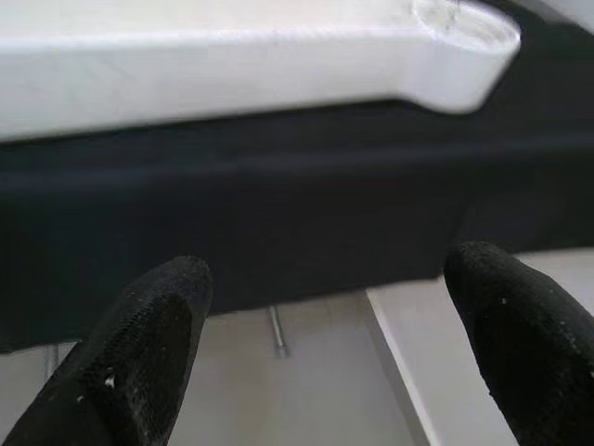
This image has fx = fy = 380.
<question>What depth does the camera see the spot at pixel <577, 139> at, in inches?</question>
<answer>Roughly 10.4 in</answer>
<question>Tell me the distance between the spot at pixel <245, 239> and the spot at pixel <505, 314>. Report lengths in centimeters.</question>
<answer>Roughly 15.2 cm</answer>
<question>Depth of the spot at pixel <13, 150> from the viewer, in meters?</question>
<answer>Roughly 0.171 m</answer>
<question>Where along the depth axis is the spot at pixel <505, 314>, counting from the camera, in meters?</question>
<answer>Roughly 0.073 m</answer>
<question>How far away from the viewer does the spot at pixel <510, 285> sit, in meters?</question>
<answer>Roughly 0.074 m</answer>
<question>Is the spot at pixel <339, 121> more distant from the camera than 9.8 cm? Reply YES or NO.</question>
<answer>YES</answer>
